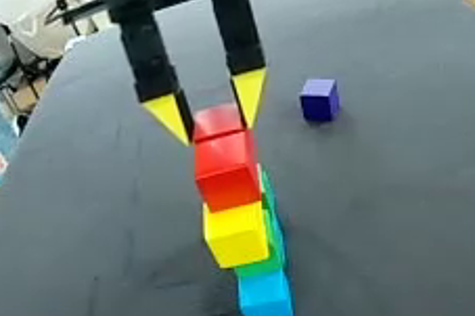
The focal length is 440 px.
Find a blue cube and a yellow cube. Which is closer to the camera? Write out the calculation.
Blue cube: pixel (264, 291), depth ≈ 28.0 cm
Yellow cube: pixel (235, 233), depth ≈ 24.4 cm
Depths: 24.4 < 28.0
Closer to the camera: yellow cube
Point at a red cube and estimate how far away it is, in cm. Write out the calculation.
Location: (227, 160)
Edges: (219, 138), (236, 205)
Size in the image = √((236 - 219)² + (205 - 138)²) = 69 px
Real size ≈ 4.0 cm
Depth = focal length · real size / size in the image = 440 · 4.0 / 69 = 25.5 cm
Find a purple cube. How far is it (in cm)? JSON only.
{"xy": [319, 101], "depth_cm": 41.9}
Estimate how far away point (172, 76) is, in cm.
24.5
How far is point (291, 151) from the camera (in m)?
0.415
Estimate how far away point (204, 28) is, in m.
0.658
